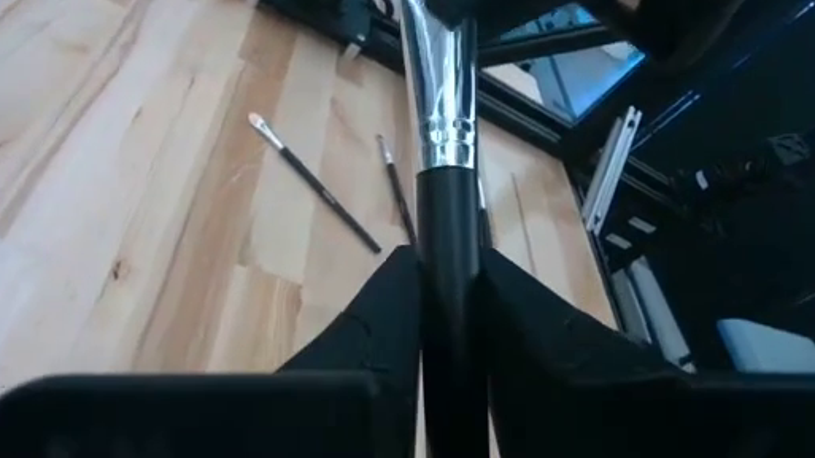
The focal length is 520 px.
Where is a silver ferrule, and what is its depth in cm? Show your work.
Position in the image: (439, 48)
Edges: (405, 70), (475, 64)
Apparent size = sqrt((475 - 405)^2 + (70 - 64)^2) = 70 px
True size ≈ 1.4 cm
Distance = focal length * true size / apparent size = 520 * 1.4 / 70 = 10.4 cm
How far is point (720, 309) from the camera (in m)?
1.995
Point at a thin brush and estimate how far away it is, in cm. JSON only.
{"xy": [256, 120], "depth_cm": 39.5}
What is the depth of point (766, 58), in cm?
213.1
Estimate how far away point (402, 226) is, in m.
0.413
